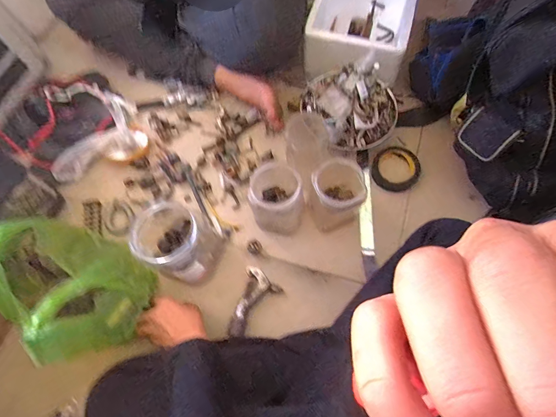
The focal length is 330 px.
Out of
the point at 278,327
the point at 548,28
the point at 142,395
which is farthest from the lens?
the point at 278,327

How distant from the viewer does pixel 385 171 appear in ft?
2.364

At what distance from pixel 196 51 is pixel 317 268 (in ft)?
1.933

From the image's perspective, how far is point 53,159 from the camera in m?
0.745

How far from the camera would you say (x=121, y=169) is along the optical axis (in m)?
0.769

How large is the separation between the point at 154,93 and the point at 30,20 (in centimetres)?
39.2

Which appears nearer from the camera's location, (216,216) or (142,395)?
(142,395)

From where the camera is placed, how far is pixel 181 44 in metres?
0.821

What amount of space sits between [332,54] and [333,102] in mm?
172

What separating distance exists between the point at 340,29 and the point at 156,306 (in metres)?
0.828

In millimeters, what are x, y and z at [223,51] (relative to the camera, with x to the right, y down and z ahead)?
(-128, -374, 813)

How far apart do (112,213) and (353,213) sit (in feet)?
1.681

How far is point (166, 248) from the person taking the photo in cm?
65.0

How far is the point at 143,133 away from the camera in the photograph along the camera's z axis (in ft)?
2.659

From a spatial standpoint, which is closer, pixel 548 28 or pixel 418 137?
pixel 548 28

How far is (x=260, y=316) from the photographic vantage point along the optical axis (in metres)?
0.636

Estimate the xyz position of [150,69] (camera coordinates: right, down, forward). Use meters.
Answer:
(-0.318, -0.351, 0.872)

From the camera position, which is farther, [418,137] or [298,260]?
[418,137]

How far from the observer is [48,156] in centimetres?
74.6

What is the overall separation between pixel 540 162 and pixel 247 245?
60.2cm

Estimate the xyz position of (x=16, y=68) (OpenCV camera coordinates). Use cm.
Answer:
(-61.5, -33.1, 84.5)

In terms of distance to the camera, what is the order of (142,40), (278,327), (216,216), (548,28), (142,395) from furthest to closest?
1. (142,40)
2. (216,216)
3. (278,327)
4. (142,395)
5. (548,28)

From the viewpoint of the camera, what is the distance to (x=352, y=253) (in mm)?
675
